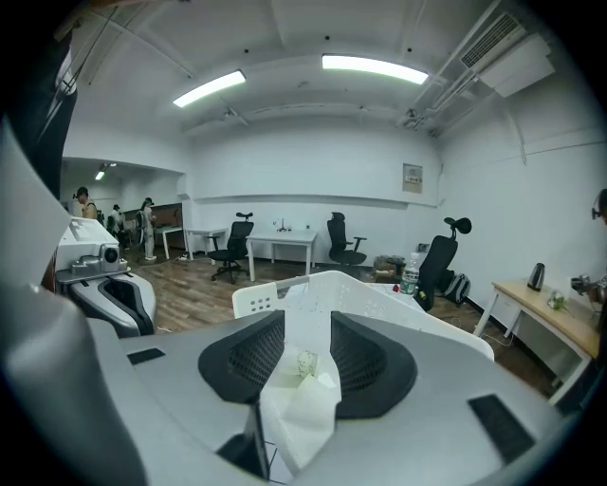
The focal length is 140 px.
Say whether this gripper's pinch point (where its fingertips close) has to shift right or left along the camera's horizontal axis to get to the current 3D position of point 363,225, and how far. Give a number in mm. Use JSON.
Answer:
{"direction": "right", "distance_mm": 1162}

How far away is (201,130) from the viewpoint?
7.947 feet

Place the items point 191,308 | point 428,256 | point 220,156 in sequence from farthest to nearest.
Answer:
point 220,156, point 191,308, point 428,256

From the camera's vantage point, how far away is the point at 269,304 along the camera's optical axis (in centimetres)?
27.9

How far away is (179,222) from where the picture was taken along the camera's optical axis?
126.01 inches

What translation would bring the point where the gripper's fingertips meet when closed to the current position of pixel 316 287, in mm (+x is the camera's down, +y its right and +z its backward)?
(51, 35, -228)

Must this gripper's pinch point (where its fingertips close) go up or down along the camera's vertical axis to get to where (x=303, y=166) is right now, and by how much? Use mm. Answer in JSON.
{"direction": "up", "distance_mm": 1535}

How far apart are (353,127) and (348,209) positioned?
5.343 feet

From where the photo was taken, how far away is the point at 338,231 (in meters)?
2.421

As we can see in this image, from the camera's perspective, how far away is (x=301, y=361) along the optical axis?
26.0 cm

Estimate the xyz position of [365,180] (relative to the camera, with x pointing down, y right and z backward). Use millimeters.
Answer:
(-1180, 1146, -2440)

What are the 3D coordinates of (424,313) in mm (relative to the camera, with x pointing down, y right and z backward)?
(113, 194, -177)

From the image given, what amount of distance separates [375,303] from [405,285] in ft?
1.155

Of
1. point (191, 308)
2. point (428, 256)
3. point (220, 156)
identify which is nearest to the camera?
point (428, 256)

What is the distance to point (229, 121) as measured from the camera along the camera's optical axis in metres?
2.273

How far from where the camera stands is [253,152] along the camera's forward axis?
260.9cm

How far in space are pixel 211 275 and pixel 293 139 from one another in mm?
3029

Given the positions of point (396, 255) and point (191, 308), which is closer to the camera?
point (191, 308)

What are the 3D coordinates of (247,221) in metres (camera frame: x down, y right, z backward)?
(-0.409, -1.062, -2.528)

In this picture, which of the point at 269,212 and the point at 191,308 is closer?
the point at 191,308

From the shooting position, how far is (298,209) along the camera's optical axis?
2808 mm

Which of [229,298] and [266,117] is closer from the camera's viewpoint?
[229,298]

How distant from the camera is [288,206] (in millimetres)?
2826

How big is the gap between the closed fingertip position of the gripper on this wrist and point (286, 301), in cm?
21.1

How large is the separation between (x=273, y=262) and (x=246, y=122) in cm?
305.2

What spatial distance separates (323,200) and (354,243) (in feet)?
3.383

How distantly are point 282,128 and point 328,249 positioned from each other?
265.3 centimetres
